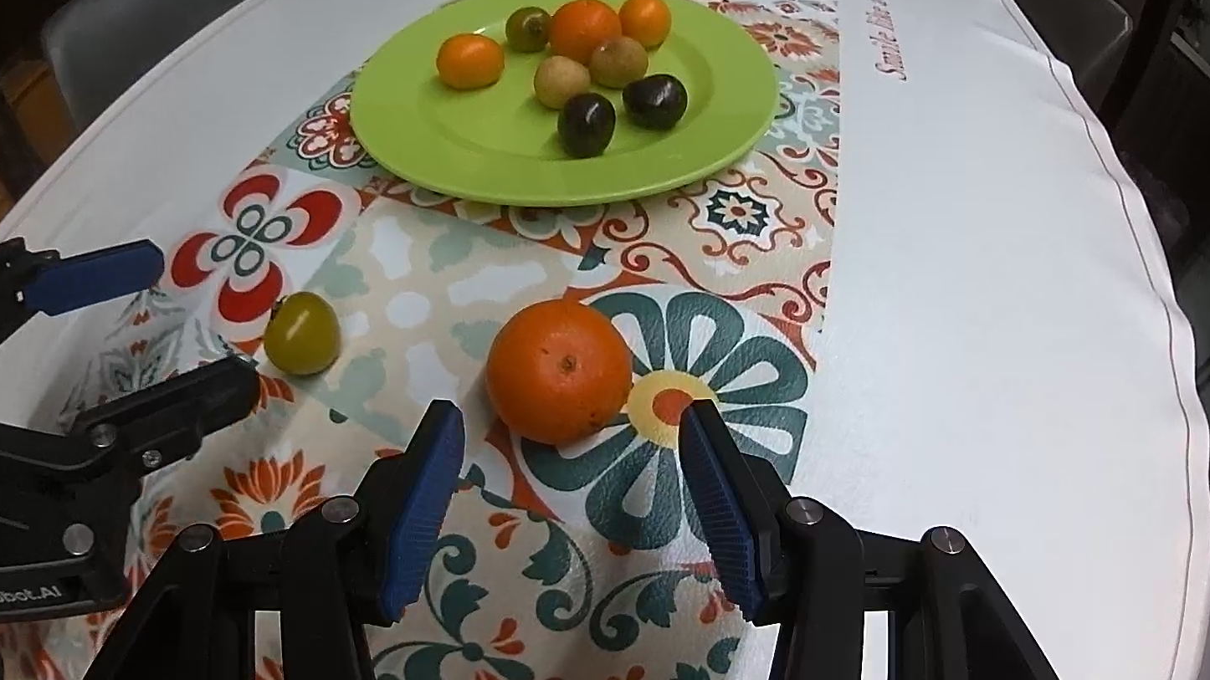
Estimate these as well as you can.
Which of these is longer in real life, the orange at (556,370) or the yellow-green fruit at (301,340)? the orange
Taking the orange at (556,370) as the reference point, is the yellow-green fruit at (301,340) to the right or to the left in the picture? left
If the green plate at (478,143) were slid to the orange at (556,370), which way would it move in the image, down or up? down
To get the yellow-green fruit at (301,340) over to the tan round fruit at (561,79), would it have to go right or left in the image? right
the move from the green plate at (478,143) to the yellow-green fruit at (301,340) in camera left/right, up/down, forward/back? 4.5 cm left, 8.0 cm down and 7.6 cm back
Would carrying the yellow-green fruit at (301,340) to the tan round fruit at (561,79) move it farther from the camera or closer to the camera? farther
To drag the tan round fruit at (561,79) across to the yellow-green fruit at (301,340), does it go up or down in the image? down
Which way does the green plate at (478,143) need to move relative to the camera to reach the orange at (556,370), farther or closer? closer
